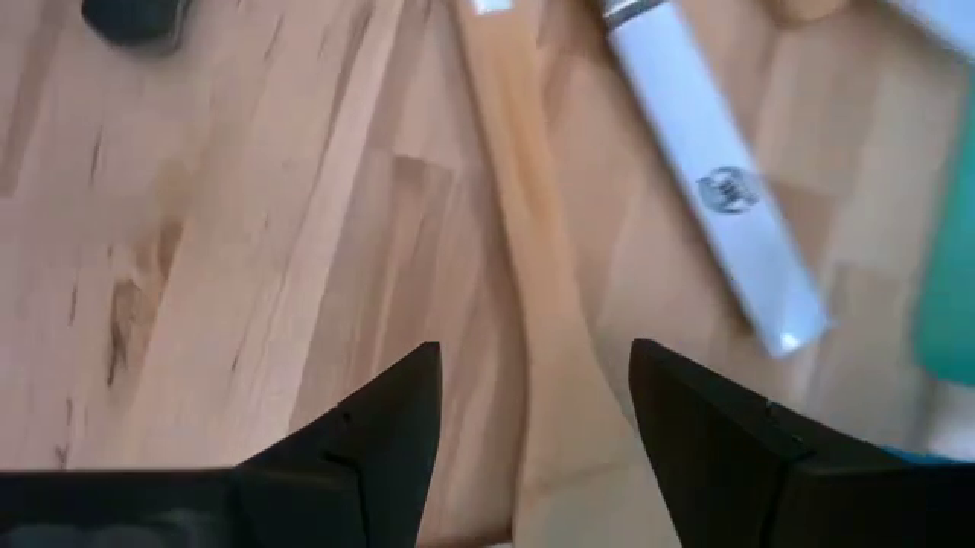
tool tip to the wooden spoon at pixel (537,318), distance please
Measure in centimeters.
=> The fingertips are 5.6 cm from the wooden spoon at pixel (537,318).
